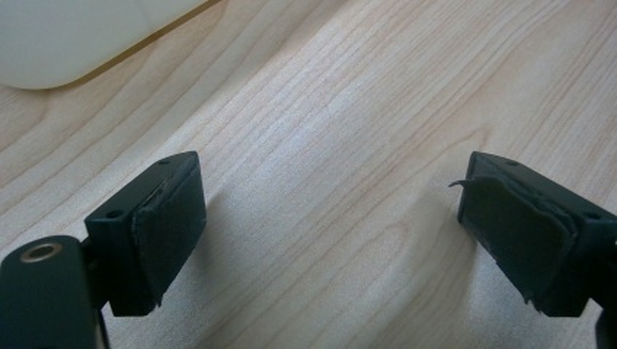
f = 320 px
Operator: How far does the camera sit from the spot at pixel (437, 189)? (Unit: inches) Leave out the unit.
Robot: 4.1
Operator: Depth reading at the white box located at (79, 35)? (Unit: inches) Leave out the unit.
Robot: 4.6
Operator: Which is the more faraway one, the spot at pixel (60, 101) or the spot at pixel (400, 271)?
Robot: spot at pixel (60, 101)
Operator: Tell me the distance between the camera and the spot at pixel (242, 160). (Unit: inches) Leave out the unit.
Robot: 4.3
